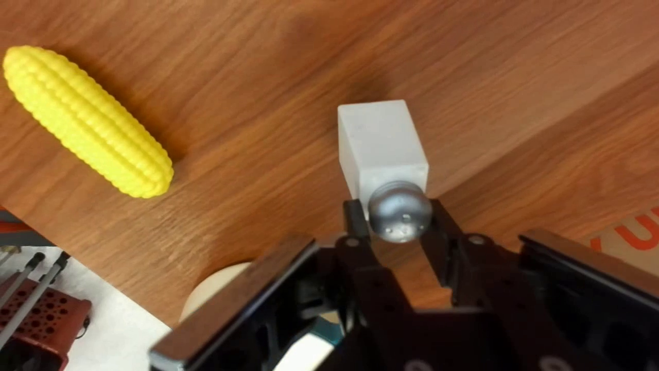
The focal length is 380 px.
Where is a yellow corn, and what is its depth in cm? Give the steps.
Location: (88, 121)
Edges: (64, 146), (110, 94)
Size in pixels = sqrt((110 - 64)**2 + (146 - 94)**2) = 69 px
Real size ~ 3.5 cm
Depth = focal length * real size / size in pixels = 380 * 3.5 / 69 = 19.3 cm
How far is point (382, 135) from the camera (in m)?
0.163
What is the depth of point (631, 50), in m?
0.198
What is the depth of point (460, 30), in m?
0.190
